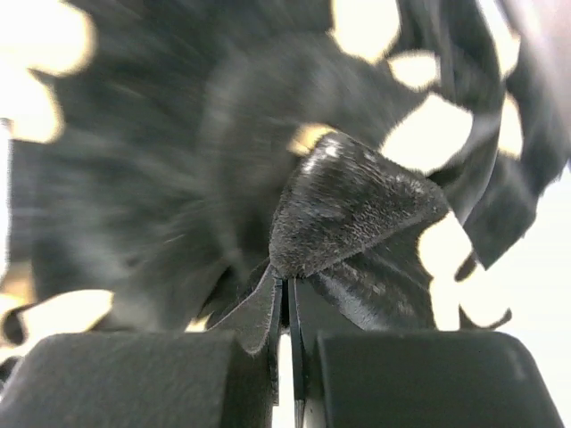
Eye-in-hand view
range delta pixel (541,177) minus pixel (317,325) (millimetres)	202
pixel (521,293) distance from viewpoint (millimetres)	298
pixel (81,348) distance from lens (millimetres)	33
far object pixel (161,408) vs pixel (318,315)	pixel (318,315)
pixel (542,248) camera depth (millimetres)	293
